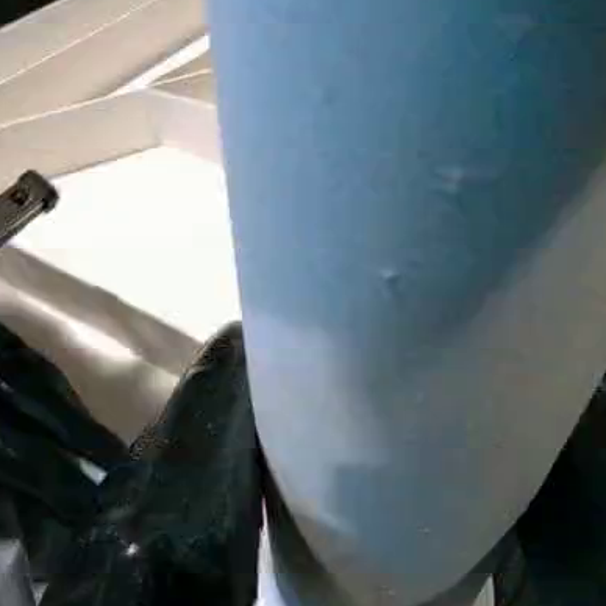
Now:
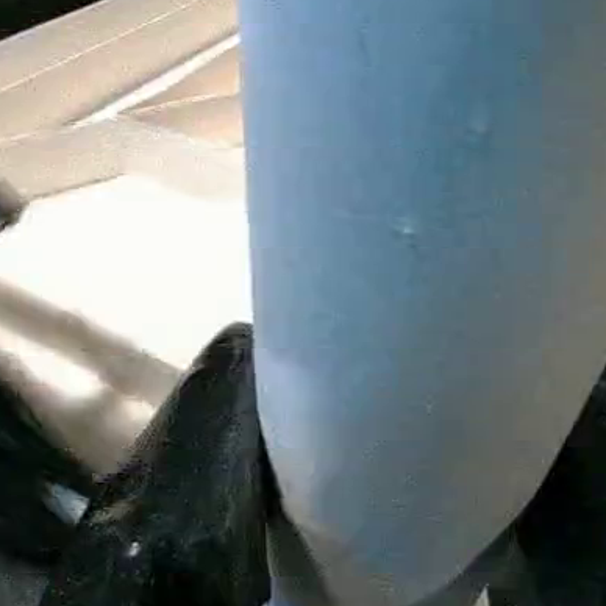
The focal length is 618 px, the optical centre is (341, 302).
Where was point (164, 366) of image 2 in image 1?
[189, 341]
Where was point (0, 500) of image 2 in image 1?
[36, 465]
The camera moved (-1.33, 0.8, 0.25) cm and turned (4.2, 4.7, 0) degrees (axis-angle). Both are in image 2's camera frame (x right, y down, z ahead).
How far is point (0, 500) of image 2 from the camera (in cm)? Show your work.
In image 1: (36, 465)
Lens distortion: small
Corrected for the turn = (36, 465) rotated by (-4.2, -4.7, 0) degrees = (-38, 523)
Shift in x = -38 − 0 = -38 px
Pixels from centre = -38 − 341 = -379 px
Depth = (focal length × move right − pixels from centre × move ahead) / shift = (618 × (-1.33) − (-379) × 0.25) / (-38) = (-821.94 − (-94.75)) / (-38) = -727.19 / (-38) = 19.1 cm
